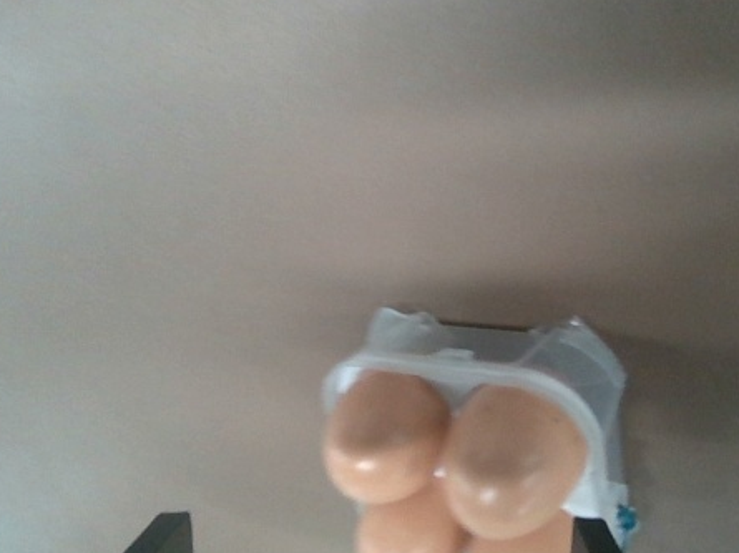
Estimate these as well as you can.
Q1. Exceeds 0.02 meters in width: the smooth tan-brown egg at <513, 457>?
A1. yes

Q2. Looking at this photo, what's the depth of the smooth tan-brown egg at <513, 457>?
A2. 18.3 centimeters

